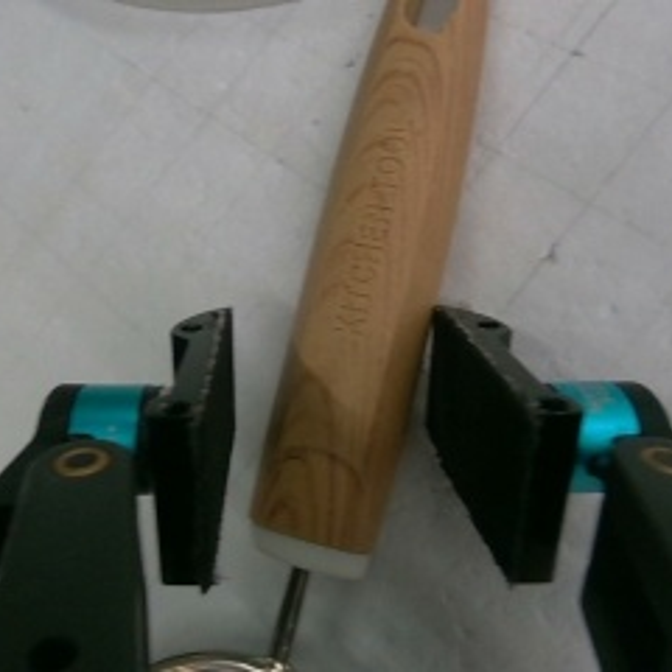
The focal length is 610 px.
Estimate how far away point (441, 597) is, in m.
0.101
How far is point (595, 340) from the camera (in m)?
0.102
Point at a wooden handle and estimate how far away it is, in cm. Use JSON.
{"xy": [376, 270], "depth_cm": 10.6}
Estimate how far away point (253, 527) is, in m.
0.105
